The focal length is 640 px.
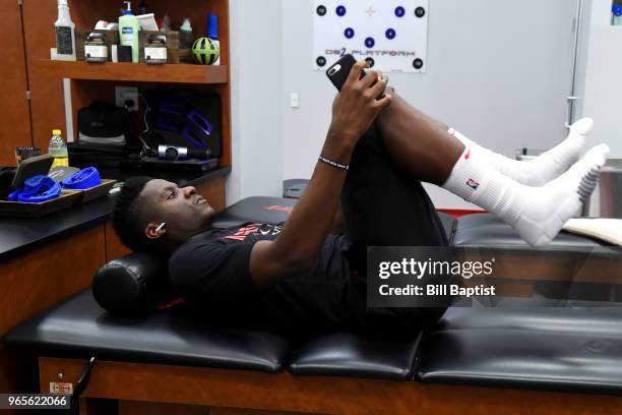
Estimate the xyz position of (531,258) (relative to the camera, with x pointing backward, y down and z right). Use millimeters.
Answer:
(-2033, 162, 694)

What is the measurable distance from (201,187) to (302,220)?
4.54 ft

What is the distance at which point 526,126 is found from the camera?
501 centimetres

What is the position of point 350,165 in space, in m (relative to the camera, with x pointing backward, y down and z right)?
(-1.46, -0.10, 0.09)

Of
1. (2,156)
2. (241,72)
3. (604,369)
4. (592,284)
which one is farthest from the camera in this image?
(2,156)

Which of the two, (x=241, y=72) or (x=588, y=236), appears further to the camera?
(x=241, y=72)

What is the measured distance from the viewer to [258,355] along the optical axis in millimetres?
1426

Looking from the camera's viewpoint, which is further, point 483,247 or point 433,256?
point 483,247

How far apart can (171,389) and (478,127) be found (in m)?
4.09

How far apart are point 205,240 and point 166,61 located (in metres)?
1.28

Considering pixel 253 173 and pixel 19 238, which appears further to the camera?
pixel 253 173

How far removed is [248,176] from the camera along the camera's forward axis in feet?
10.0

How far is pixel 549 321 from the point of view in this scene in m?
1.62

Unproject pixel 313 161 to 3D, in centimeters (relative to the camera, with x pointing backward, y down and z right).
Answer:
(-540, -39, 2)

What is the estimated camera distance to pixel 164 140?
9.57ft

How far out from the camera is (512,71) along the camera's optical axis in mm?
4953

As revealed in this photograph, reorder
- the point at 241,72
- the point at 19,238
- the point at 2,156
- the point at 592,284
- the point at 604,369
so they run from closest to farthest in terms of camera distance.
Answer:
the point at 604,369
the point at 19,238
the point at 592,284
the point at 241,72
the point at 2,156

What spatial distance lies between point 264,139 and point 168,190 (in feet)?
4.73

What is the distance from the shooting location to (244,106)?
291 cm

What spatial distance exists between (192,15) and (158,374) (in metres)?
1.82

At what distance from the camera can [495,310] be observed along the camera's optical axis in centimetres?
171

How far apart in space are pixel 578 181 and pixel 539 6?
12.7ft

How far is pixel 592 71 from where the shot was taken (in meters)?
3.17
